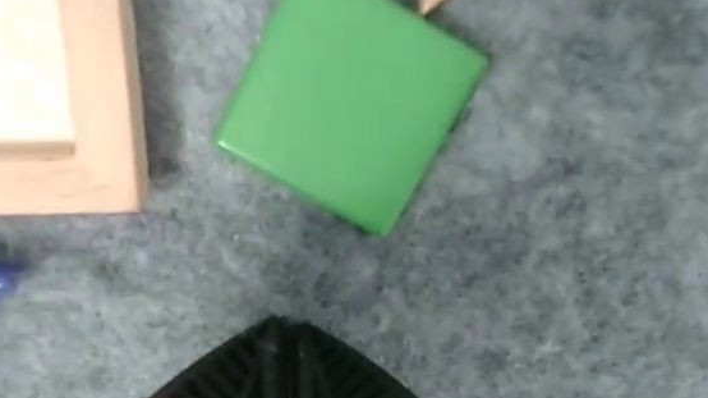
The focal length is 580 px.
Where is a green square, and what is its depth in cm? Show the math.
Pixel: (353, 90)
Edge pixels: (292, 187), (399, 4)
Span in the image = sqrt((399 - 292)**2 + (187 - 4)**2) = 212 px
True span ~ 3.4 cm
Depth = focal length * true span / span in the image = 580 * 3.4 / 212 = 9.3 cm
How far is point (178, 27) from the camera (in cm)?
10.1
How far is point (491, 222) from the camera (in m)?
0.111
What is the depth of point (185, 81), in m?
0.103
